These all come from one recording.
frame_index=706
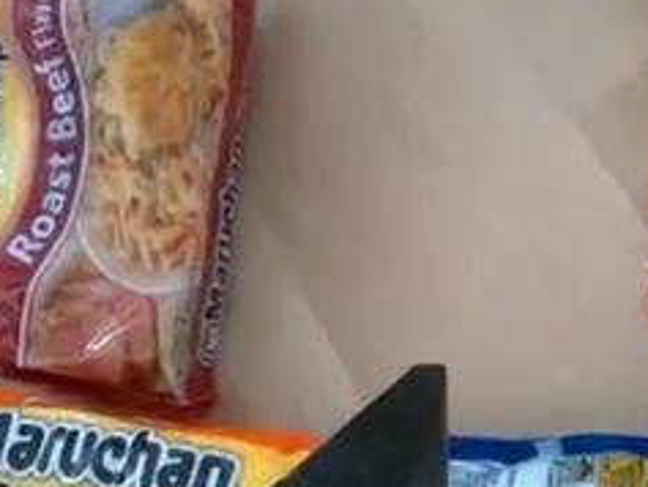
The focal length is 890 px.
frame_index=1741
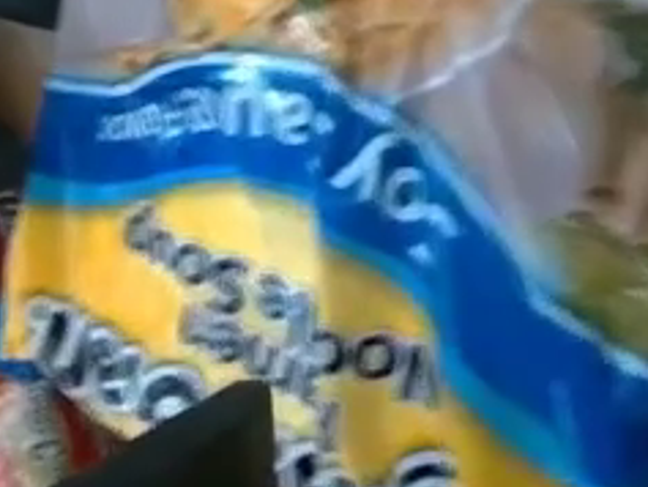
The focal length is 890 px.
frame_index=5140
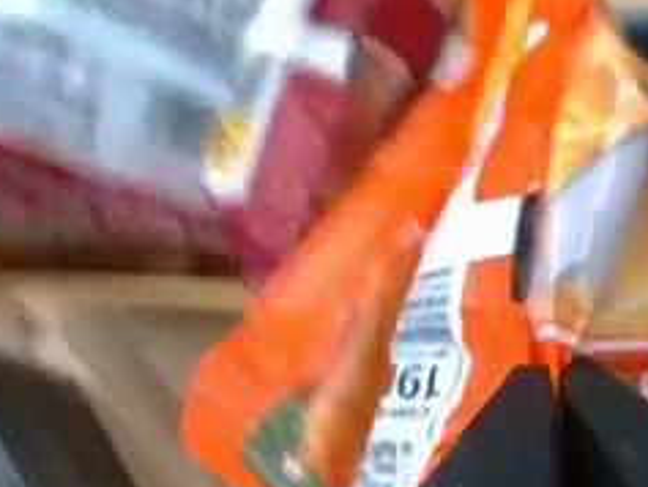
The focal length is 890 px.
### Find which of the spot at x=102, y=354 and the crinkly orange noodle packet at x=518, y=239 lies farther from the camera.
That's the spot at x=102, y=354.

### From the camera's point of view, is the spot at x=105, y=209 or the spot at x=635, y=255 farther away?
Farther: the spot at x=105, y=209

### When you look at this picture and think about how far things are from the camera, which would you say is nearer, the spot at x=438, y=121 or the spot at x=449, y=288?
The spot at x=449, y=288 is nearer the lens.

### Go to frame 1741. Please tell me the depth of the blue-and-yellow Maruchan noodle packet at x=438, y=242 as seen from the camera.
The blue-and-yellow Maruchan noodle packet at x=438, y=242 sits about 11 centimetres away.

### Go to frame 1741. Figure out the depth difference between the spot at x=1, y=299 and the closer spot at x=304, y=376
6 centimetres.

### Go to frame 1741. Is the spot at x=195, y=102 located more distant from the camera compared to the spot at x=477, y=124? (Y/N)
Y

